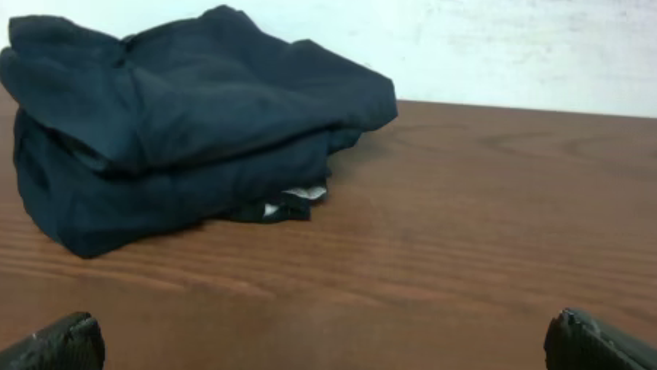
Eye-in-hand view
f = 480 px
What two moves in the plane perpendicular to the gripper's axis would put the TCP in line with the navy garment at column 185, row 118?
Left: 8.7 centimetres, then down: 3.0 centimetres.

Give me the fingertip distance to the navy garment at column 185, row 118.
Around 22.7 centimetres.

